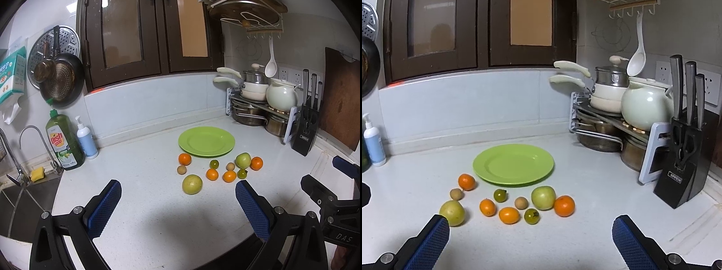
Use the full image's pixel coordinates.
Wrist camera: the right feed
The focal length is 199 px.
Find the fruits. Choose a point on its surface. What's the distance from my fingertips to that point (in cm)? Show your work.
Where the fingertips would meet: at (532, 211), depth ≈ 12.9 cm
Fruits: at (509, 214), depth ≈ 35.0 cm
Forward = object depth - fingertip depth = 35.0 - 12.9 = 22.1 cm
Right of the fingertips ≈ -4.1 cm
Down from the fingertips ≈ 7.0 cm
Straight-line distance = sqrt(forward^2 + right^2 + down^2) = sqrt(22.1^2 + (-4.1)^2 + 7.0^2) = 23.5 cm
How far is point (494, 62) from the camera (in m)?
0.666
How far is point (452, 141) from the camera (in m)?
0.670
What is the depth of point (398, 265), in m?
0.061
